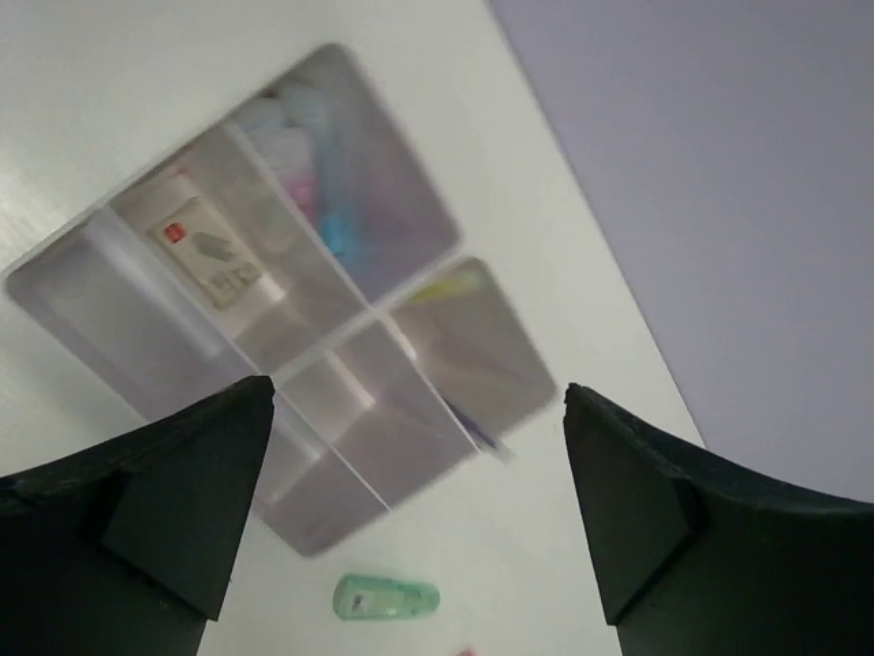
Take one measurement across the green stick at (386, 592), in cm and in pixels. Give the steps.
Physical size ~ 3.1 cm
Edge pixels: (386, 576), (386, 621)
Size in the image = 621 - 576 = 45 px
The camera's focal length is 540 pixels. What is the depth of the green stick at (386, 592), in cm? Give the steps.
Distance = focal length * physical size / size in the image = 540 * 3.1 / 45 = 37.2 cm
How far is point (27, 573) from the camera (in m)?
0.063
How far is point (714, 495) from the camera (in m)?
0.071
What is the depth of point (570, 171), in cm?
44.8
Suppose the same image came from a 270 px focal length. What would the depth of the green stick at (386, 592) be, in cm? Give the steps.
Distance = focal length * physical size / size in the image = 270 * 3.1 / 45 = 18.6 cm
